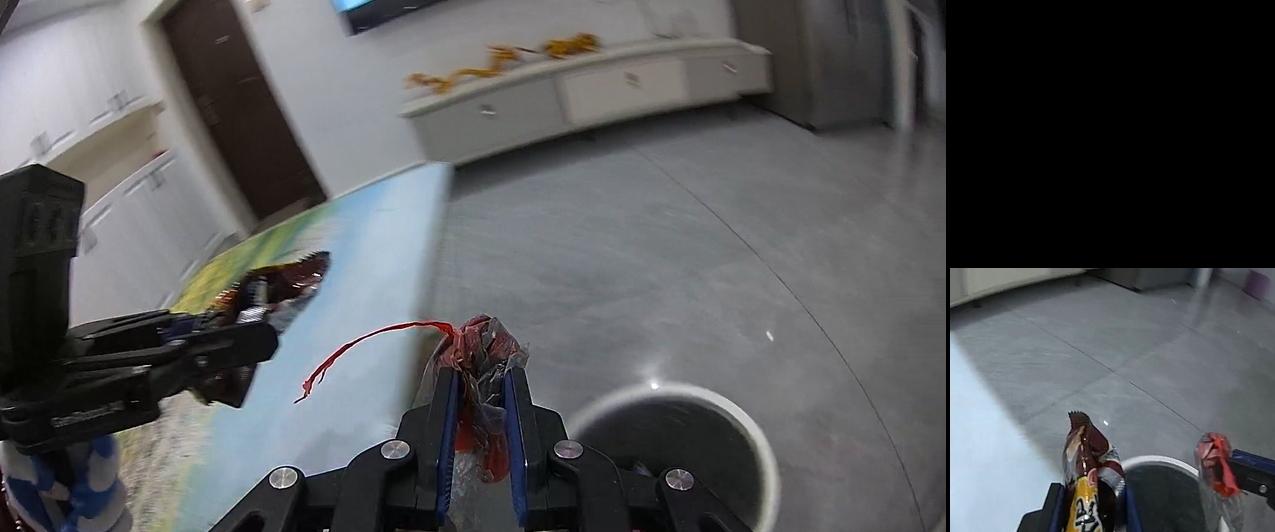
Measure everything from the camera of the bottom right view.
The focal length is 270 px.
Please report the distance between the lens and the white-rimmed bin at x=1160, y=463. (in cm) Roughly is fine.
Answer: 48 centimeters
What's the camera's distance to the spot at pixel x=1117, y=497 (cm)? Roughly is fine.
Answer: 11 centimeters
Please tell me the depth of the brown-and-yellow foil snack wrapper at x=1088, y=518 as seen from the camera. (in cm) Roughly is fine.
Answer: 9 centimeters
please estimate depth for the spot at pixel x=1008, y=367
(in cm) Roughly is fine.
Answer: 102 centimeters
